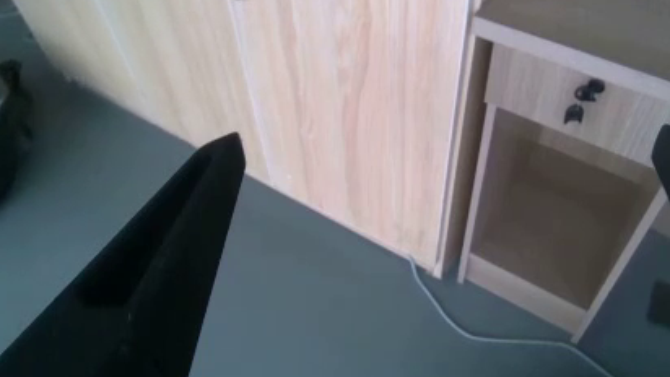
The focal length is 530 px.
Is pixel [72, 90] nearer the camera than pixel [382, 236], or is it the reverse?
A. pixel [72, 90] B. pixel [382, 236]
B
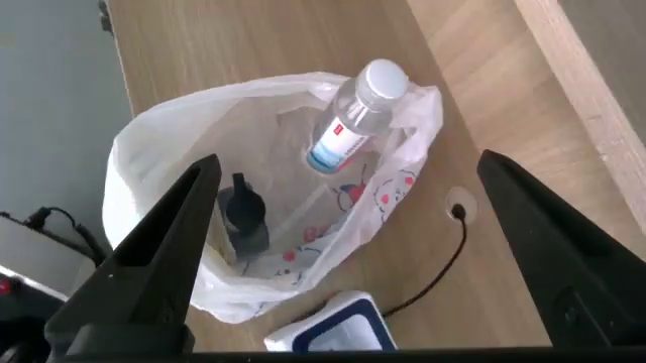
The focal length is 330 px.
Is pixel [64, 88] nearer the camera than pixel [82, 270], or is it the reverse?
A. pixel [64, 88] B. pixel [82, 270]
B
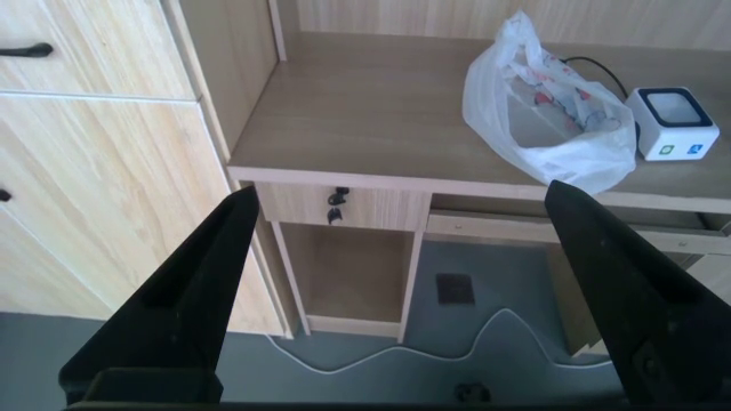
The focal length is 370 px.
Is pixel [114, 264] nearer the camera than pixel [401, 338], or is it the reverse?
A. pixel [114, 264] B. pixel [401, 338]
A
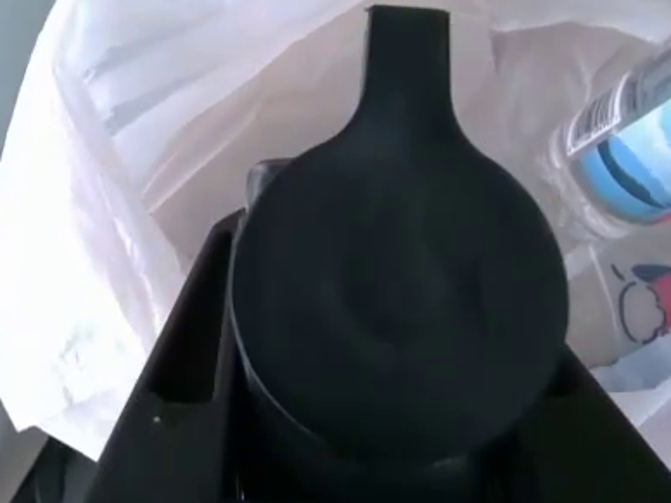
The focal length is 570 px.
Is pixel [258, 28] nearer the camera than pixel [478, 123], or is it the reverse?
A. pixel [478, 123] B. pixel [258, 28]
B
